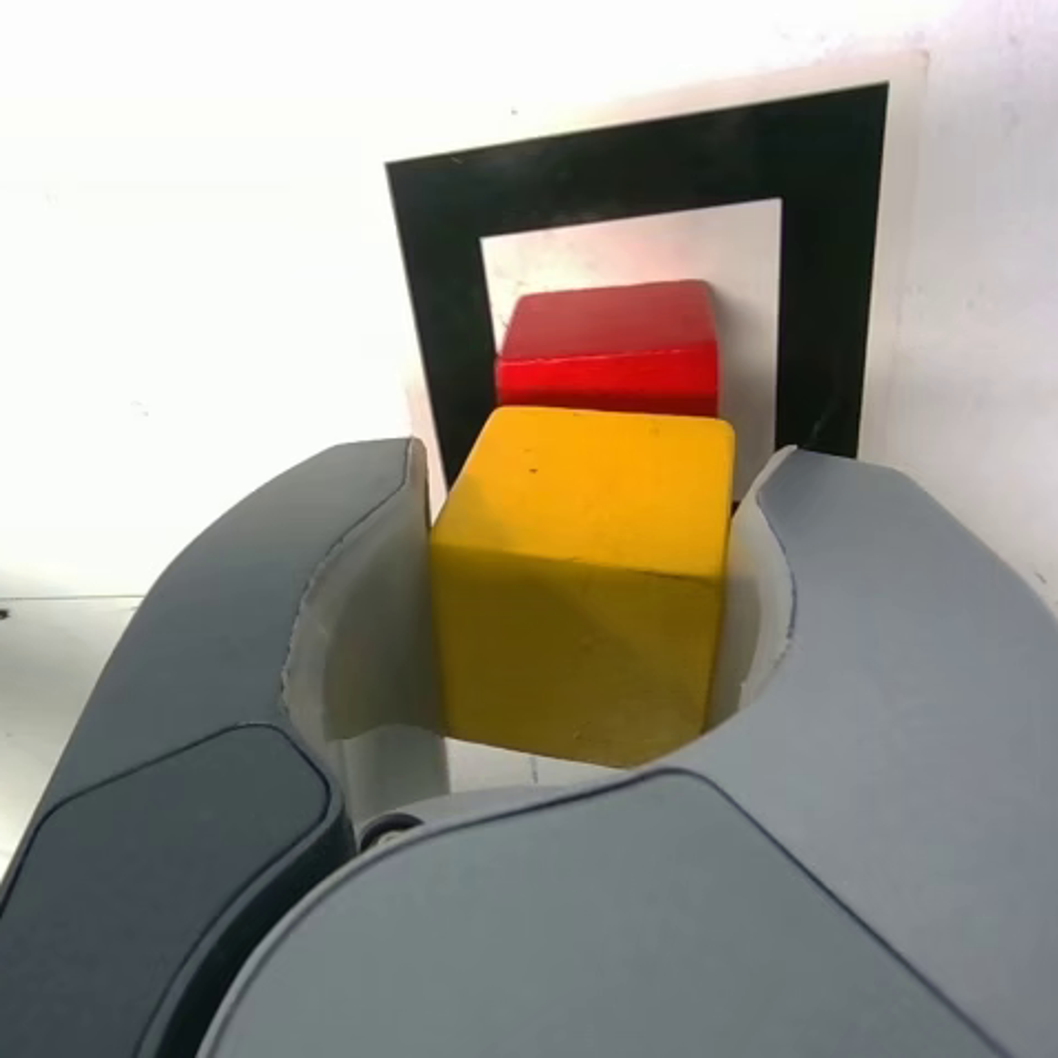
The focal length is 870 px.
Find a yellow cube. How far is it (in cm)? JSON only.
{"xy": [581, 527], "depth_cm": 11.7}
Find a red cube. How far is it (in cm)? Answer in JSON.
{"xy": [600, 348], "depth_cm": 15.8}
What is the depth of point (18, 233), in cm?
20.7
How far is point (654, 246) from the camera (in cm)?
18.2
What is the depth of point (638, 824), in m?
0.062
